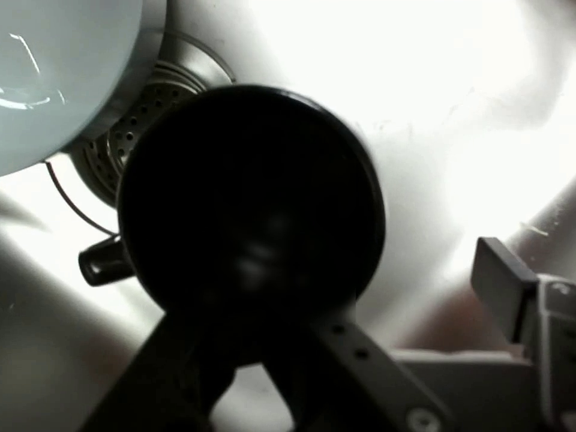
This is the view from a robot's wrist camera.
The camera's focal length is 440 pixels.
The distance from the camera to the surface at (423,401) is seven centimetres.
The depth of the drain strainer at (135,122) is twenty-four centimetres.
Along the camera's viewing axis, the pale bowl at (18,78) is twenty-five centimetres out.
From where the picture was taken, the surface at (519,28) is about twenty-two centimetres away.
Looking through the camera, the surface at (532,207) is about twenty-three centimetres away.
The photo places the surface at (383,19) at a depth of twenty-three centimetres.
